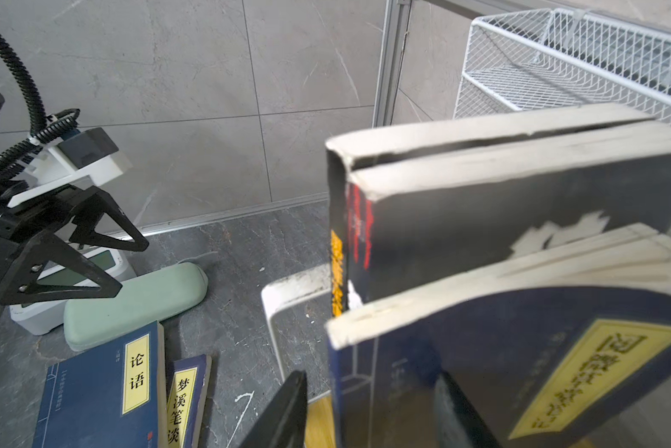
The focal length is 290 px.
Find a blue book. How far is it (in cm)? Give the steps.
Position in the image: (100, 433)
Opposite edges: (42, 398), (164, 398)
Span in the image = 164 − 42 = 122 px
Actual span ≈ 15.0 cm
Distance = focal length × actual span / span in the image = 290 × 15.0 / 122 = 35.7 cm
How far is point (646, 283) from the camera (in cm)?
8.7
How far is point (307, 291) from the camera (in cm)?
10.7
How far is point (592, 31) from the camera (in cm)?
26.3
